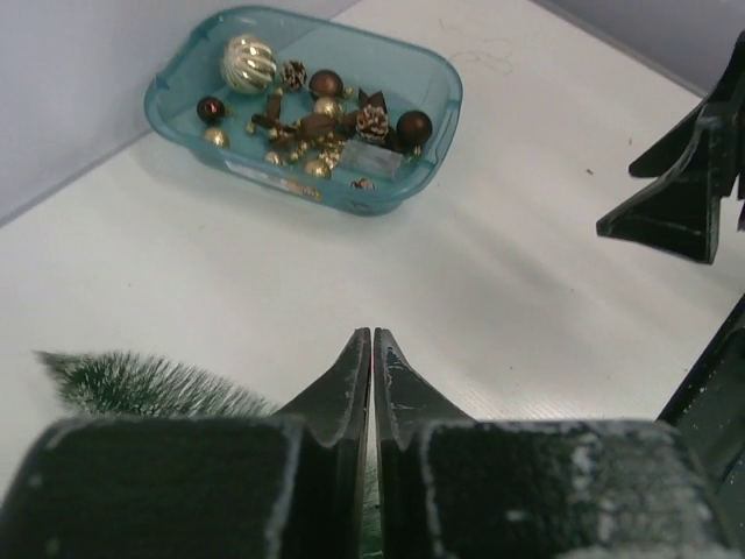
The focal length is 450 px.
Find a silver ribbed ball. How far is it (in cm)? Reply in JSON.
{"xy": [247, 64], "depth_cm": 60.8}
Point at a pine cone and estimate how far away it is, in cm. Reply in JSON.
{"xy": [370, 117], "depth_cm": 59.6}
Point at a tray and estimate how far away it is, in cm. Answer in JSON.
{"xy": [414, 78], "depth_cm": 60.4}
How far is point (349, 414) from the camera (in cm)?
7.9
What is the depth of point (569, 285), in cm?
53.3
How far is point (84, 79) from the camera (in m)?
0.547
